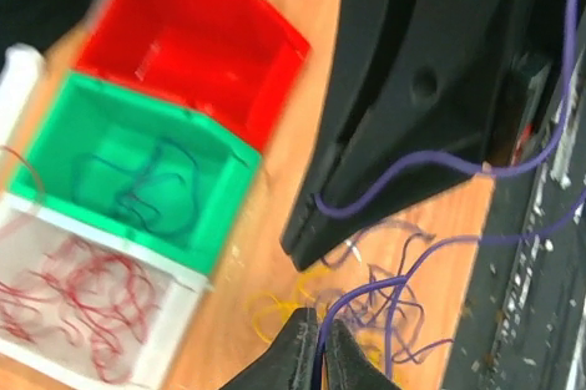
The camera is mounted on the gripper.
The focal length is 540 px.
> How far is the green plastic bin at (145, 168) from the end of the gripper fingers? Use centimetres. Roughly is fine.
43 centimetres
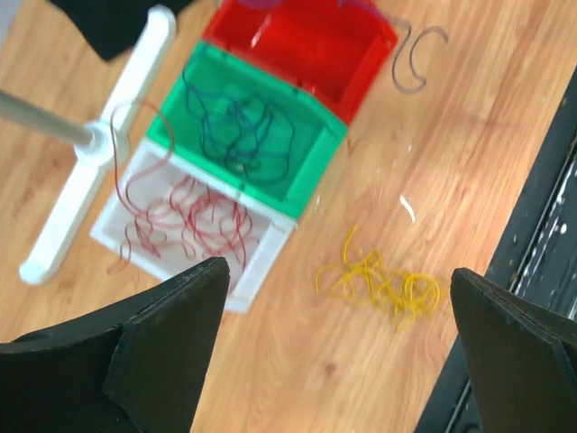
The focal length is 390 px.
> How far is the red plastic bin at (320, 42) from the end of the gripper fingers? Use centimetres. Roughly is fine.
41 centimetres
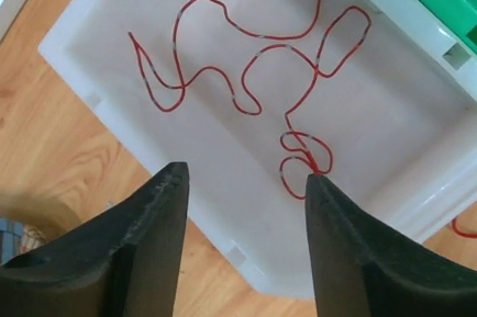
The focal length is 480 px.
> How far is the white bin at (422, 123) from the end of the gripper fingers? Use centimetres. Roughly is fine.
12 centimetres
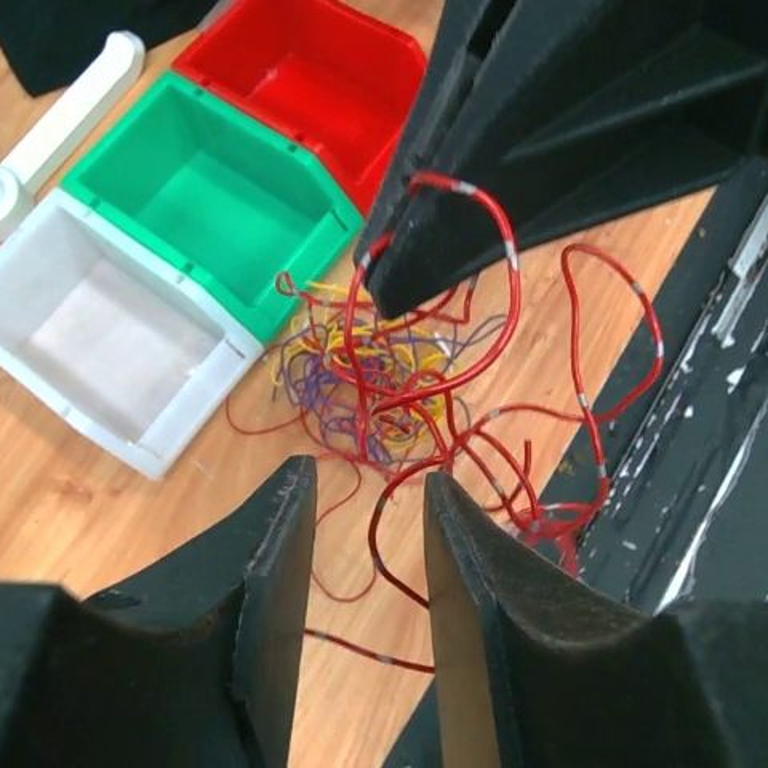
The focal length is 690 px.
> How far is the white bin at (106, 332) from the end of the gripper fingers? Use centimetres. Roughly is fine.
44 centimetres
